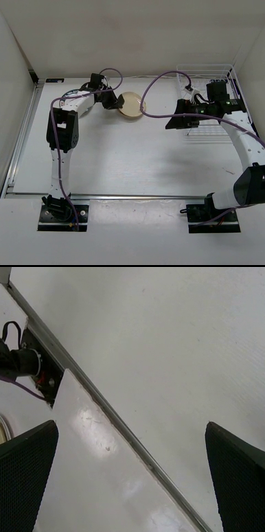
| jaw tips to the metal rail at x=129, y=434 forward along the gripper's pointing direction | 16.8 centimeters. |
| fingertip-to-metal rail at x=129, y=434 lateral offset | Left by 1.9 centimeters. |
